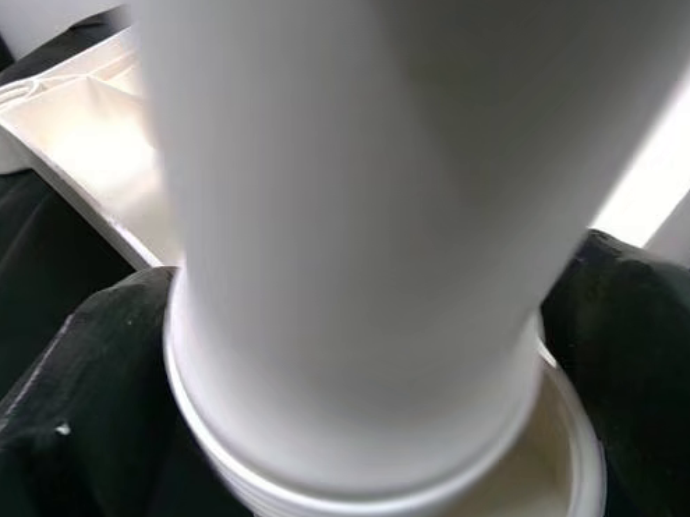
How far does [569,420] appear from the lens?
3.22 inches

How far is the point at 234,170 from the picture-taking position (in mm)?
50

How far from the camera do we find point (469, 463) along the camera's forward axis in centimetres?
6.6

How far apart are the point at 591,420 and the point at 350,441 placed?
0.038 m

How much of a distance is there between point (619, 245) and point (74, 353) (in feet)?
0.236

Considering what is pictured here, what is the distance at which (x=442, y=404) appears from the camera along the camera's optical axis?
6.2 centimetres

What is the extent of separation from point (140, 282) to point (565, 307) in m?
0.060

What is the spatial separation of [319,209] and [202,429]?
3.4cm

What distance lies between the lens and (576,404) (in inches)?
3.21

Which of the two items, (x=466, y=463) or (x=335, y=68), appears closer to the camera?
(x=335, y=68)

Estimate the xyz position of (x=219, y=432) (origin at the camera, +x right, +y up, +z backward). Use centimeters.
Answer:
(-1.5, -2.0, -6.6)

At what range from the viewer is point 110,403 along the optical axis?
6.0 cm

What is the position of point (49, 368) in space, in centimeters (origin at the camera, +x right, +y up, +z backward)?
(-3.3, -1.2, -6.1)

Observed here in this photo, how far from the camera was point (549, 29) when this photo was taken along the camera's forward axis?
40mm

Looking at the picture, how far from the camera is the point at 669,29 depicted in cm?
4.6

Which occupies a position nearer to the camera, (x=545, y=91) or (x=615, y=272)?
(x=545, y=91)

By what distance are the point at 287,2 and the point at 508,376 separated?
0.157ft

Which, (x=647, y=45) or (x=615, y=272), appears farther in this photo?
(x=615, y=272)

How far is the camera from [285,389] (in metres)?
0.059

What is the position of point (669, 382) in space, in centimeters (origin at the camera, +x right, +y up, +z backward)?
(3.7, -1.4, -6.6)
